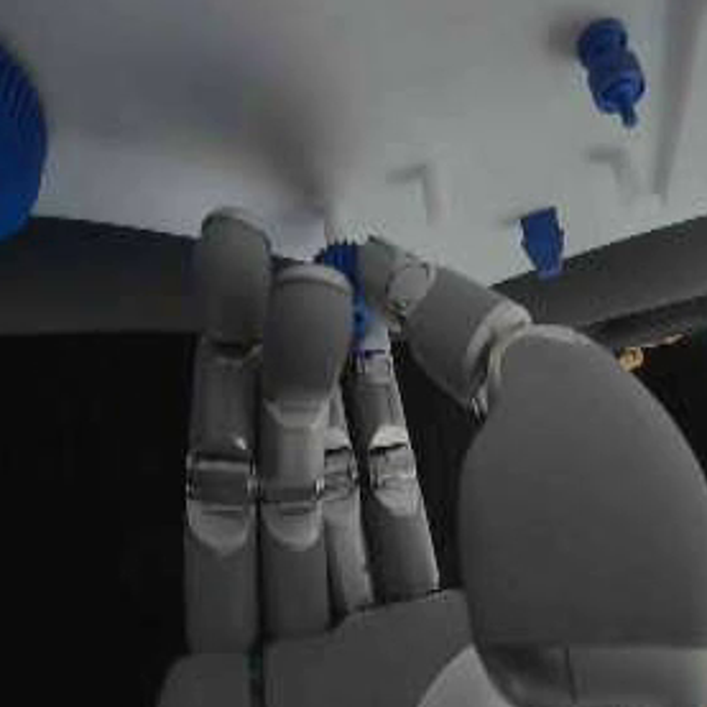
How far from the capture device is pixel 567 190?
4.89 inches

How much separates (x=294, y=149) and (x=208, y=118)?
26 mm

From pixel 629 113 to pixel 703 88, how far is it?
3.6cm

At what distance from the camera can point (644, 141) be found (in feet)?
0.288

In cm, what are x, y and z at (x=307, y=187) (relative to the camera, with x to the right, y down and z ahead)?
(-1.7, -4.5, 11.5)

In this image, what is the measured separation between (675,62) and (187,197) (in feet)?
0.486

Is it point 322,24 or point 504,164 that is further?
point 504,164

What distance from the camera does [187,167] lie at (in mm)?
93

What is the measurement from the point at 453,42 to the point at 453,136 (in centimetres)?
3.3

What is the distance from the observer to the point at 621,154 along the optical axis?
0.320 feet

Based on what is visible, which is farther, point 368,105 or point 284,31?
point 368,105

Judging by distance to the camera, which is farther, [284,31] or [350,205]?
[350,205]

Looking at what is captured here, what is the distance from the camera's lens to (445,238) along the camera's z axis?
0.164 meters

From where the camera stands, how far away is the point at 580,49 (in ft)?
0.199

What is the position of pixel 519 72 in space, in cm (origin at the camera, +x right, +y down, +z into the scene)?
(4.0, -6.1, 7.3)

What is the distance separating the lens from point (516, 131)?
94 millimetres

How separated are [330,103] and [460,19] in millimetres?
36

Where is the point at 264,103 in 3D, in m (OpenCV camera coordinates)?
(-0.024, -0.050, 0.079)

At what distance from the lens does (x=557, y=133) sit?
0.093 meters

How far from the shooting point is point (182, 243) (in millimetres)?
145

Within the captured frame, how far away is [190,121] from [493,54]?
0.076 m

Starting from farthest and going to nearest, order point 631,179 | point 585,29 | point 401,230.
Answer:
point 401,230, point 631,179, point 585,29

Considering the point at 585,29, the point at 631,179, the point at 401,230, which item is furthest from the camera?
the point at 401,230
